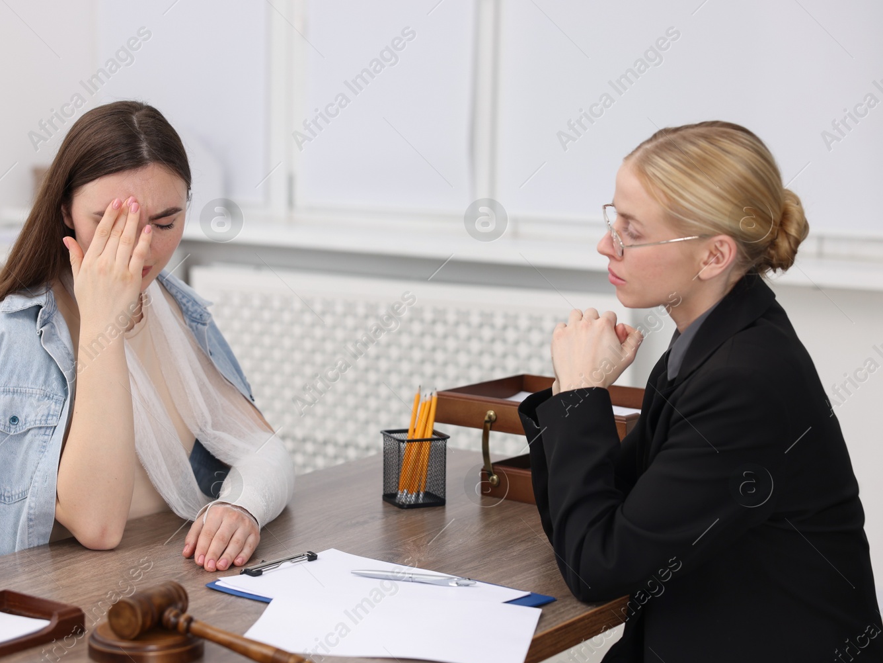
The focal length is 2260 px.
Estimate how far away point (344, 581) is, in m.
2.483
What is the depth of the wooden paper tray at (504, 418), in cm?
295.2
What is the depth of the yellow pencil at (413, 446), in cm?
284.5
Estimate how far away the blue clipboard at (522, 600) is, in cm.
246.1
